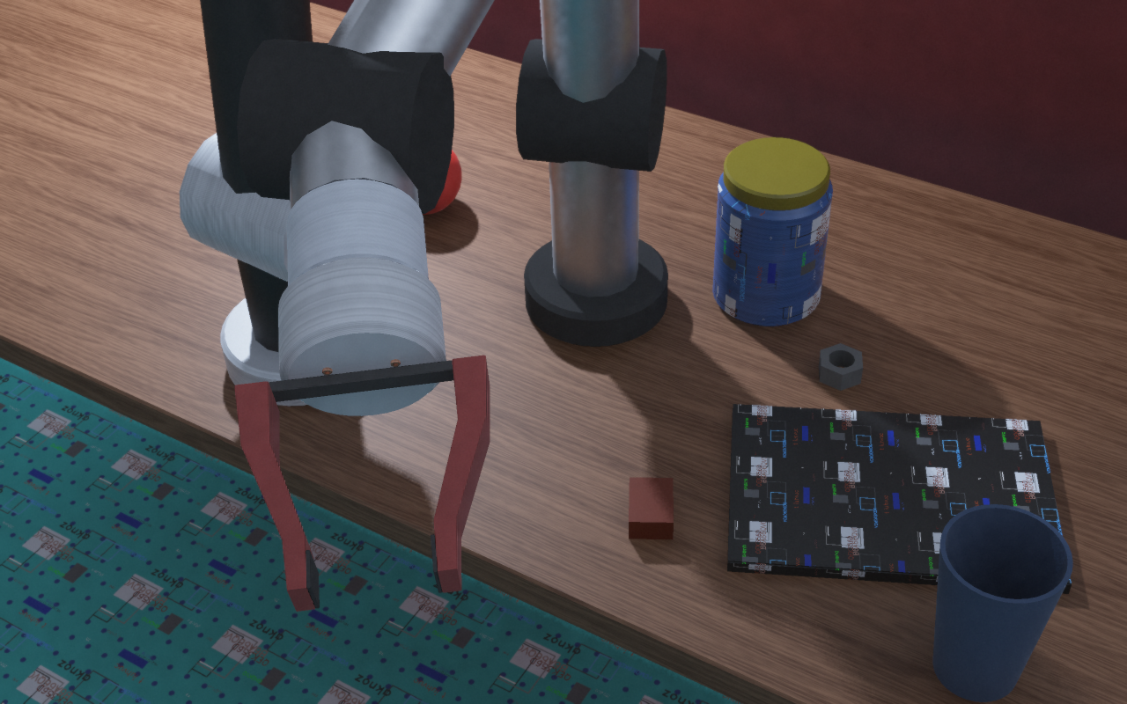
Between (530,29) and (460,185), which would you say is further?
(530,29)

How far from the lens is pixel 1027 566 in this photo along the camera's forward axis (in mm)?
898

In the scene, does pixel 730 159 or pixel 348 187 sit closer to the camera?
pixel 348 187

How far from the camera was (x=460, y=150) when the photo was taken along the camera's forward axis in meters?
1.392

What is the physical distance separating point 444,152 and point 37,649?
4.961ft

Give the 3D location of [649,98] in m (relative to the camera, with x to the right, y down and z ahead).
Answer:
(0.061, -0.181, 1.036)

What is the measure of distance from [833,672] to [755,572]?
93mm

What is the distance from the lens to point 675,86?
1543 millimetres

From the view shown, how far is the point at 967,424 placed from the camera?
1.083 meters

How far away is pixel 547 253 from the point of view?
1211 millimetres

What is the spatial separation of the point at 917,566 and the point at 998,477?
0.356ft

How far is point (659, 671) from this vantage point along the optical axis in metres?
2.023

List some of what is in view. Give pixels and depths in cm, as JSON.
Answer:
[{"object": "book", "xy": [871, 487], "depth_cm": 103.8}, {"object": "nut", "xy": [843, 360], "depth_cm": 114.5}]

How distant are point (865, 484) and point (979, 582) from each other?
13.8 centimetres

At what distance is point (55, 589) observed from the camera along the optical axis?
2.163 meters

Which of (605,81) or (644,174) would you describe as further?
(644,174)

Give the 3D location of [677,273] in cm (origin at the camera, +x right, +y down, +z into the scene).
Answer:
(9.8, -6.7, 124.3)

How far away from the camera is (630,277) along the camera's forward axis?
1174mm
